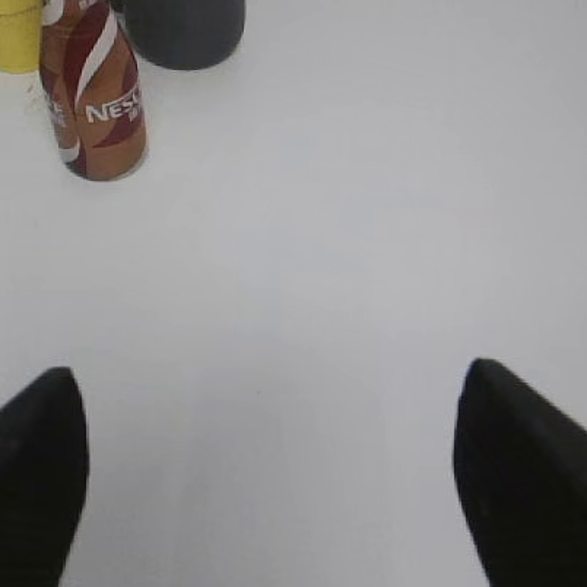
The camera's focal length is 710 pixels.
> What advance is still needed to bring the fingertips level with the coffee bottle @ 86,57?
About 31.2 cm
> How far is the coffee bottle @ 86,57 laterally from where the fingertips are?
Left by 9.8 cm
